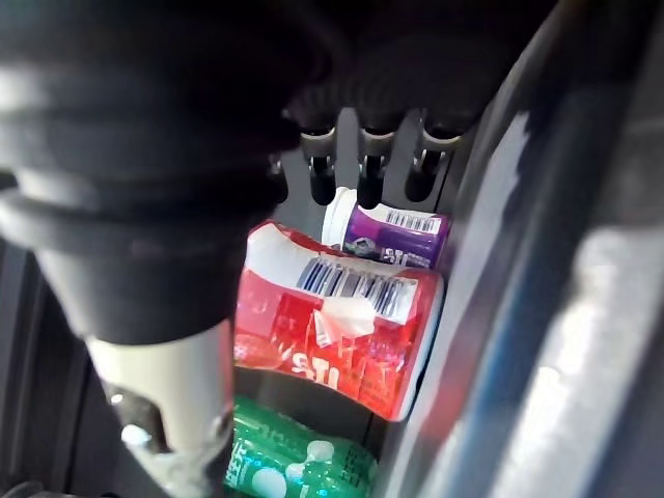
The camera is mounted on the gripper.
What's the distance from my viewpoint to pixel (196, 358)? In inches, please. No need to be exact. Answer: 3 inches
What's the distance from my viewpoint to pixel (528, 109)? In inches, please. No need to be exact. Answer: 3 inches
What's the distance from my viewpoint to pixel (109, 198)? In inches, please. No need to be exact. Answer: 2 inches
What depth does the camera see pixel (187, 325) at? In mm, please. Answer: 63 millimeters
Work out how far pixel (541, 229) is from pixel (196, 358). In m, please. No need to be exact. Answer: 0.08 meters
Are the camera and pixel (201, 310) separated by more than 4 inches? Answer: no
